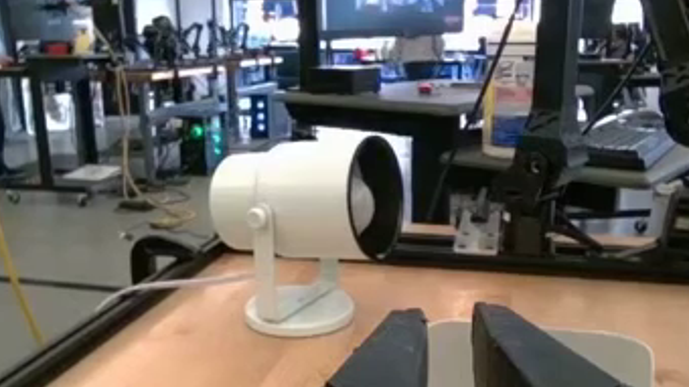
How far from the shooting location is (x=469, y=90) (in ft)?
4.378

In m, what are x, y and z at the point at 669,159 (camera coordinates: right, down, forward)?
(0.491, -0.052, 0.961)

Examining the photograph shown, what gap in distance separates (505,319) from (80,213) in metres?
4.014

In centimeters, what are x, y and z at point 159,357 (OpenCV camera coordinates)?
(-15.5, 13.8, 55.6)

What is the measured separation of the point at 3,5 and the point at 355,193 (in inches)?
164.55

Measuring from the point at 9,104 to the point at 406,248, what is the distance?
423.3 centimetres

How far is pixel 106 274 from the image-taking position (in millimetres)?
2889

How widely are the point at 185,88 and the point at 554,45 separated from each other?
409.2 cm

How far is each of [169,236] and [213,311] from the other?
0.160m

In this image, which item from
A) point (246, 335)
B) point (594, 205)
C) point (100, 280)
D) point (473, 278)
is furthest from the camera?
point (100, 280)

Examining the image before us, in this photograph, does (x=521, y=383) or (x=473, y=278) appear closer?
(x=521, y=383)

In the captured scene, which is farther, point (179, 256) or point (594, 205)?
point (594, 205)

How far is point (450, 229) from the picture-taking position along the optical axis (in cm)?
85.6

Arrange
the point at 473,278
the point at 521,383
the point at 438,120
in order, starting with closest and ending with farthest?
the point at 521,383 → the point at 473,278 → the point at 438,120

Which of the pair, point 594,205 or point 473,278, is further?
point 594,205

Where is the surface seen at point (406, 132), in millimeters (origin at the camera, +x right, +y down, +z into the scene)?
(116, -111, 1210)

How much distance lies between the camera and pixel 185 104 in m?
4.308

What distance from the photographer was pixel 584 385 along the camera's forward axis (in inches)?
2.83

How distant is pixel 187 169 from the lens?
449.3 cm

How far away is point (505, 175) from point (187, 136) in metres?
3.916

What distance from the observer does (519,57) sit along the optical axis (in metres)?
0.953

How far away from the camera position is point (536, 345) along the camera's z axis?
0.085 m

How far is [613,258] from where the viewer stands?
716 millimetres
